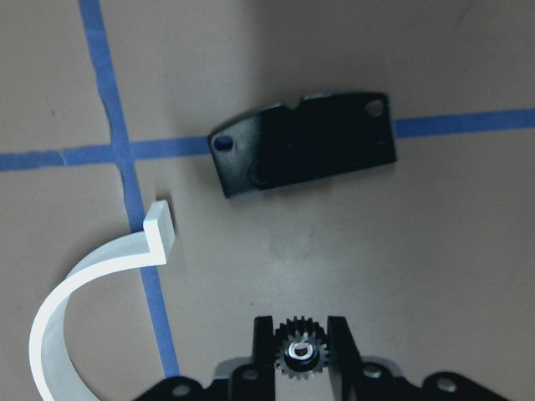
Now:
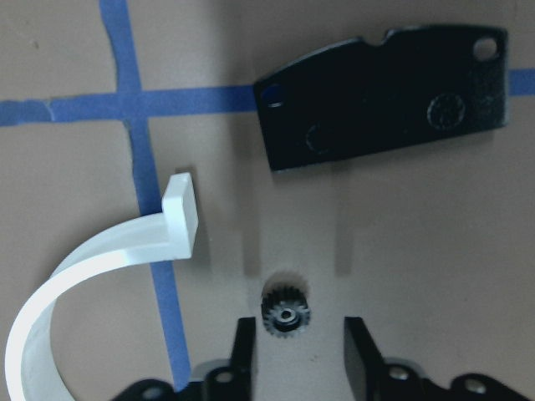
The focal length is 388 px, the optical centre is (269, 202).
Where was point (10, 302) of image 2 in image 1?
[33, 302]
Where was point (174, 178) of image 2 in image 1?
[154, 204]
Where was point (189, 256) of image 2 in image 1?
[165, 262]
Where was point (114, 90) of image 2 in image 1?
[109, 142]
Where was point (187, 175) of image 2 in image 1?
[164, 202]
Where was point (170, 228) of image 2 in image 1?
[149, 242]
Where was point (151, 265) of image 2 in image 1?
[141, 270]
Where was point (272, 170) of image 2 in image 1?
[226, 197]
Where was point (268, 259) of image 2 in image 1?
[230, 264]
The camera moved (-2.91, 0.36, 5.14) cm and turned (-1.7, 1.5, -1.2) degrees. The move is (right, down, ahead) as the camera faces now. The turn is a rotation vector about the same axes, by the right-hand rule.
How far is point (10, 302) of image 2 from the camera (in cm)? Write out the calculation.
Match in image 1: (33, 302)
Lens distortion: small
Without the rotation = (33, 302) rotated by (1.7, -1.5, 1.2) degrees = (19, 286)
Parallax in y = 286 − 302 = -16 px
Pixels from centre = 286 − 202 = 84 px
Depth = (focal length × move down − pixels from centre × move ahead) ÷ parallax = (388 × 0.36 − 84 × 5.14) ÷ (-16) = (139.68 − 431.76) ÷ (-16) = -292.08 ÷ (-16) = 18.3 cm
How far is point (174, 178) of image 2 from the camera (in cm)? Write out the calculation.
Match in image 1: (154, 204)
Lens distortion: small
Without the rotation = (154, 204) rotated by (1.7, -1.5, 1.2) degrees = (143, 190)
Parallax in x = 143 − 174 = -31 px
Pixels from centre = 143 − 269 = -126 px
Depth = (focal length × move right − pixels from centre × move ahead) ÷ parallax = (388 × (-2.91) − (-126) × 5.14) ÷ (-31) = (-1129.08 − (-647.64)) ÷ (-31) = -481.44 ÷ (-31) = 15.5 cm
